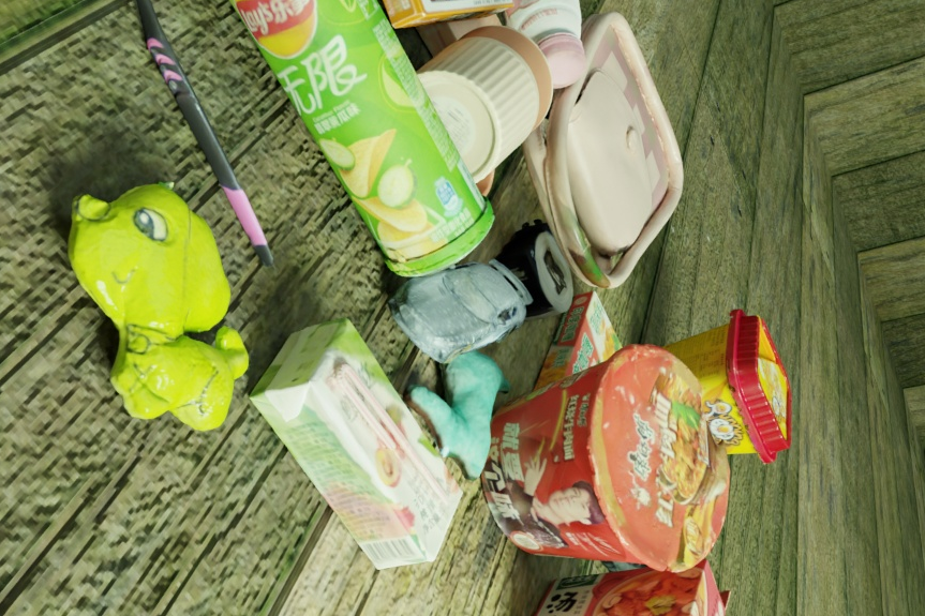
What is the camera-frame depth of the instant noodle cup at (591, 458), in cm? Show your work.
Edges: (481, 473), (730, 473)
Real size across the view ≈ 15.8 cm
Size in the image = 730 − 481 = 249 px
Focal length ≈ 980 px
Depth = focal length × real size / size in the image = 980 × 15.8 / 249 = 62.2 cm
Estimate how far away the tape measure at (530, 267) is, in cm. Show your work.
Edges: (520, 227), (564, 312)
Real size across the view ≈ 7.2 cm
Size in the image = √((564 − 520)² + (312 − 227)²) = 96 px
Depth = focal length × real size / size in the image = 980 × 7.2 / 96 = 73.5 cm
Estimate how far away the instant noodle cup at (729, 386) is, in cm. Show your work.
Edges: (706, 330), (775, 459)
Real size across the view ≈ 13.4 cm
Size in the image = √((775 − 706)² + (459 − 330)²) = 146 px
Depth = focal length × real size / size in the image = 980 × 13.4 / 146 = 89.9 cm
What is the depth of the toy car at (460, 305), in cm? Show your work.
Edges: (403, 332), (521, 281)
Real size across the view ≈ 8.0 cm
Size in the image = √((521 − 403)² + (332 − 281)²) = 129 px
Depth = focal length × real size / size in the image = 980 × 8.0 / 129 = 60.8 cm
